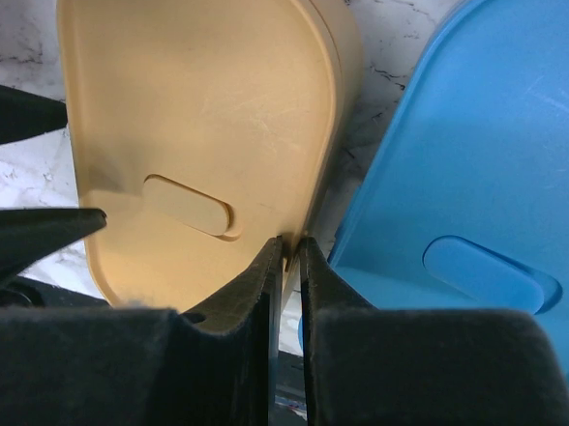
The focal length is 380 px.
Left or right of the claw is the lid at column 213, row 85?
Left, that's it.
find the forward offset of the lid at column 213, row 85 from the fingertips along the gripper's pointing direction
About 2.7 cm along the axis.
